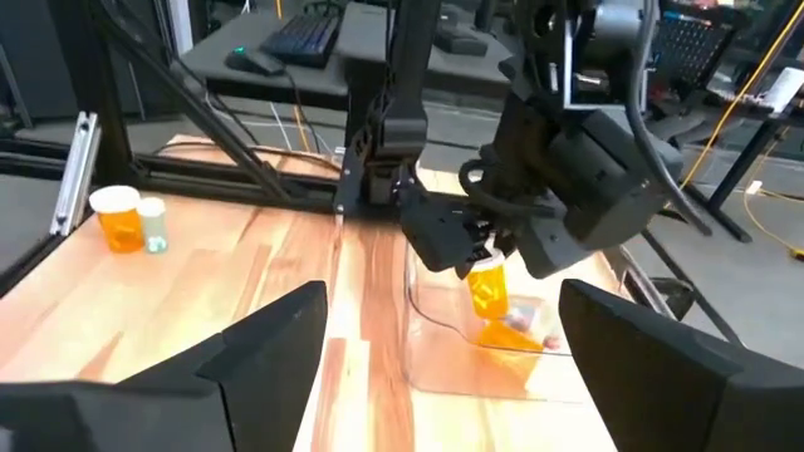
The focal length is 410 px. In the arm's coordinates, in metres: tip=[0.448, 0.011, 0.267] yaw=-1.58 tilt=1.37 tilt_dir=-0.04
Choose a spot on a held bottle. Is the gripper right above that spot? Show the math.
Held bottle: at (488, 288)
Where the gripper would land: below the image
Error right in the image: about 0.100 m
Error up in the image: about 0.231 m
Image right, in the arm's axes = (cos(yaw), sin(yaw)) = (cos(-1.58), sin(-1.58)) = (-0.009, -1.000)
Image up, in the arm's axes = (-sin(yaw), cos(yaw)) = (1.000, -0.009)
Move = error right * image right + error up * image up = 0.100 * (-0.009, -1.000) + 0.231 * (1.000, -0.009) = (0.230, -0.102) m
New position = tip + move = (0.448, 0.011) + (0.230, -0.102) = (0.678, -0.091) m
Distance to move = sqrt(0.230^2 + (-0.102)^2) = 0.252 m
Lined up (within 0.02 m)? 0.252 >= 0.02, so no
